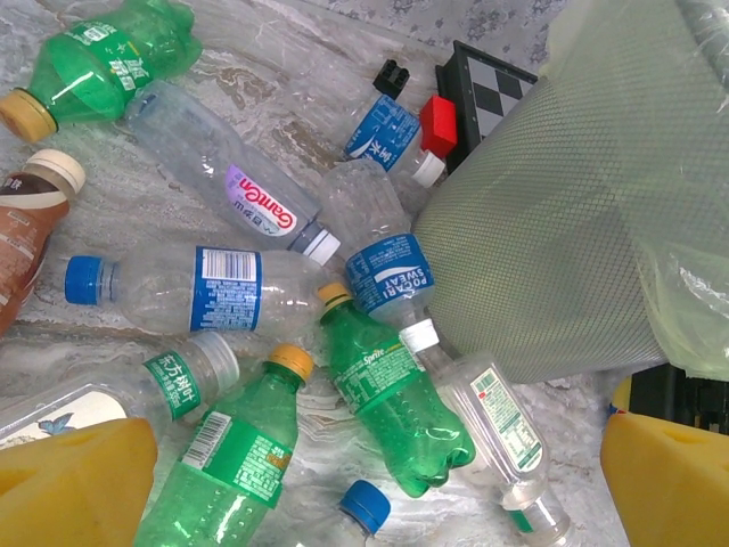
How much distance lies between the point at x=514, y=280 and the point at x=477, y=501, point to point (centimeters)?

~18.9 centimeters

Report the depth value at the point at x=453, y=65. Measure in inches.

~20.8 inches

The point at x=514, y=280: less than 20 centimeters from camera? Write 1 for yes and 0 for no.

0

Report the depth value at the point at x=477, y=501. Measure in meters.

~0.361 meters

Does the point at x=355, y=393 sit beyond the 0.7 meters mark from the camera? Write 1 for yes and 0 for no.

0

